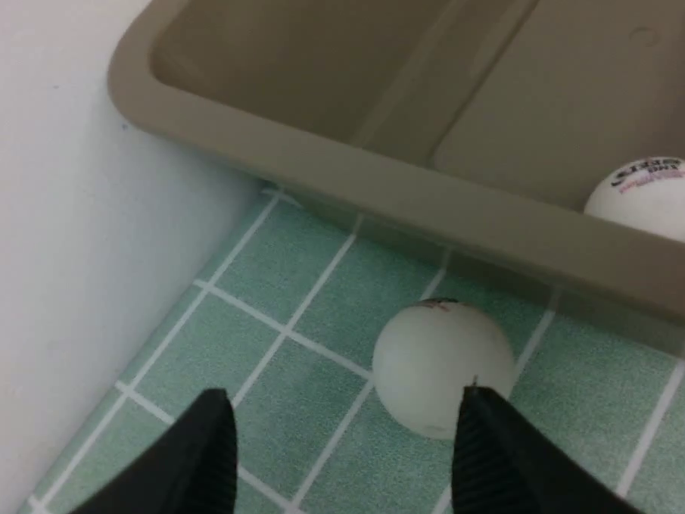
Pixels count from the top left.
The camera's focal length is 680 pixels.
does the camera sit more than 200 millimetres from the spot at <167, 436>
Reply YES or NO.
NO

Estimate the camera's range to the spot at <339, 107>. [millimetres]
296 millimetres

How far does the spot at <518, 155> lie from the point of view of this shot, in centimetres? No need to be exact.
28 centimetres

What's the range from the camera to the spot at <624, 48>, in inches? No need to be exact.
11 inches

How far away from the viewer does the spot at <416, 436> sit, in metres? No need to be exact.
0.22 metres

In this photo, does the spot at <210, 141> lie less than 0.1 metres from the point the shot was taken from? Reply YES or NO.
NO

